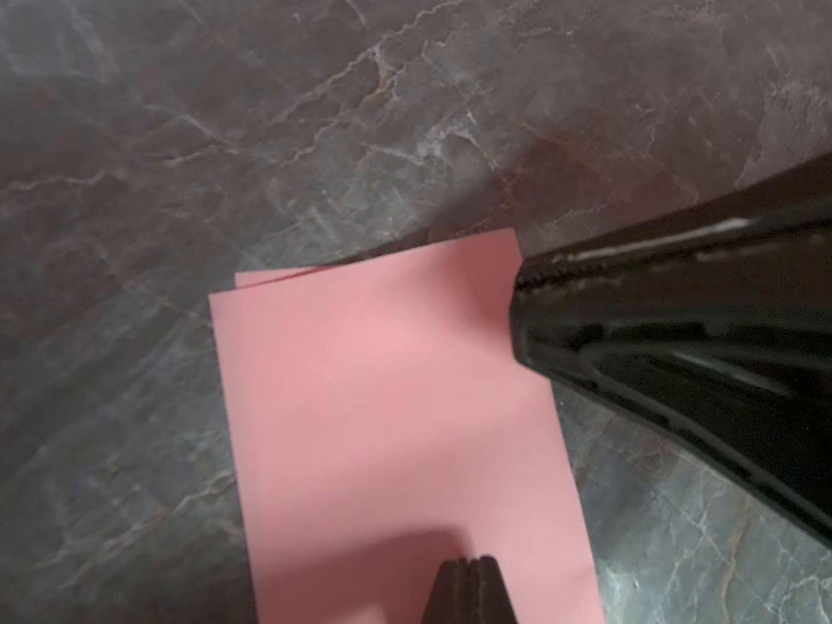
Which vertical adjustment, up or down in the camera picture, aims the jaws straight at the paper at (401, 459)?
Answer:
up
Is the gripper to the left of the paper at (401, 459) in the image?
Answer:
no
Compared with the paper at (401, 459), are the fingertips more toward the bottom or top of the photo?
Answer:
bottom
